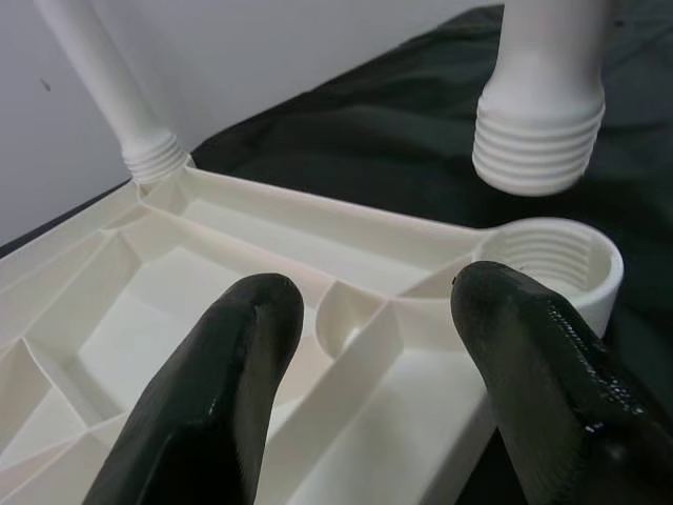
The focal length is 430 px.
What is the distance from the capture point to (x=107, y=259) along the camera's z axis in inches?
10.85

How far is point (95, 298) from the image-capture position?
0.857 ft

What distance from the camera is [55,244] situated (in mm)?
275

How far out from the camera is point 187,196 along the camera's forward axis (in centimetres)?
34.5

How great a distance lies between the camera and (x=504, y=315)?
7.8cm

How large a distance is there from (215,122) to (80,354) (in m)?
0.373

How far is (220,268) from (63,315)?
9.2 centimetres

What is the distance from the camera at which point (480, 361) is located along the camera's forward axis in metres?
0.092

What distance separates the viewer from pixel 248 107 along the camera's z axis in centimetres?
57.1

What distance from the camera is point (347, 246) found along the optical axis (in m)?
0.232

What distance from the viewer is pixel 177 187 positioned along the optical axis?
338 millimetres

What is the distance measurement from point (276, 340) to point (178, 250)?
0.841 ft

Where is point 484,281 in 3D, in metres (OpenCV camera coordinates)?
(0.031, 0.006, 0.092)

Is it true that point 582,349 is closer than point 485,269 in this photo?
Yes

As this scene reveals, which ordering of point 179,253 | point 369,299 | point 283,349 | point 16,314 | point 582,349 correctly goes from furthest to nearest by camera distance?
point 179,253
point 16,314
point 369,299
point 283,349
point 582,349

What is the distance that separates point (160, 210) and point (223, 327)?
0.866 feet

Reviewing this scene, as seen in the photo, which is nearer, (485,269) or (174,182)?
(485,269)

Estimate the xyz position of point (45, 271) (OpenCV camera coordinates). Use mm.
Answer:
(-179, 12, 258)

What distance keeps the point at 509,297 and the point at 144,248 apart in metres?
0.279

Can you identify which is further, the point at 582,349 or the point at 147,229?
the point at 147,229

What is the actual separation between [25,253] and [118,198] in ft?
0.236

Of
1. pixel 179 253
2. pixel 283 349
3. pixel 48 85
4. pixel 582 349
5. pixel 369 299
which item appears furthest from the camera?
pixel 48 85

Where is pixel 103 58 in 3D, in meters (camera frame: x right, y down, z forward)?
(-0.169, -0.138, 0.303)
